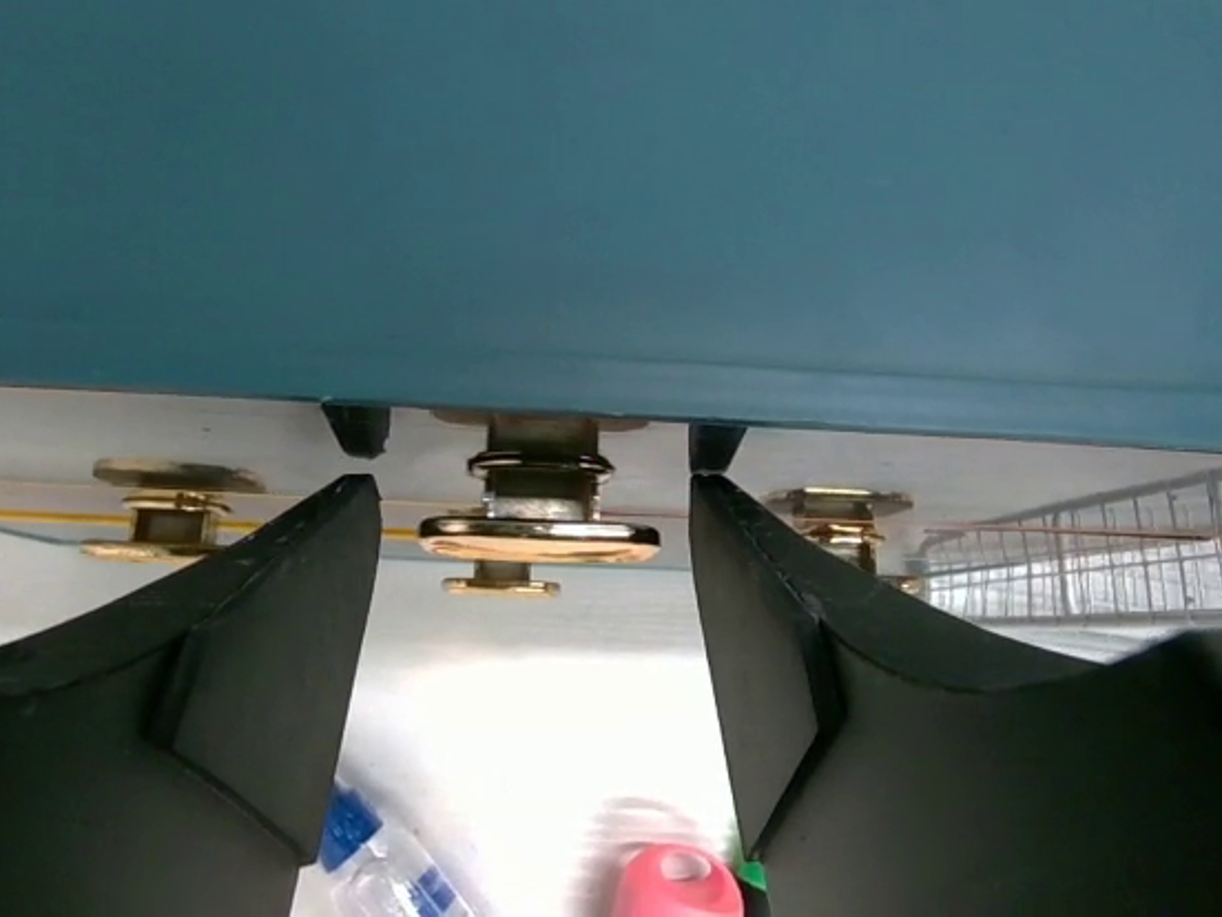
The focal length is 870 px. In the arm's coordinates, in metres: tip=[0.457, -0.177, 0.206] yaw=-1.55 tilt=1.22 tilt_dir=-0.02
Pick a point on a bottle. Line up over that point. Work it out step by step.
Bottle: pixel (381, 871)
Going straight down, the gripper lands at: (527, 492)
Gap right in the picture ≈ -0.035 m
Gap up in the picture ≈ -0.087 m
Picture right, in the arm's axes = (cos(yaw), sin(yaw)) = (cos(-1.55), sin(-1.55)) = (0.021, -1.000)
Picture up, in the arm's axes = (-sin(yaw), cos(yaw)) = (1.000, 0.021)
Move = gap right · picture right + gap up · picture up = -0.035 · (0.021, -1.000) + (-0.087) · (1.000, 0.021) = (-0.088, 0.033) m
Goal = tip + move = (0.457, -0.177) + (-0.088, 0.033) = (0.369, -0.144) m
Length of the move = √((-0.088)² + 0.033²) = 0.094 m
Lined up before the move (within 0.02 m)? 0.094 ≥ 0.02, so no
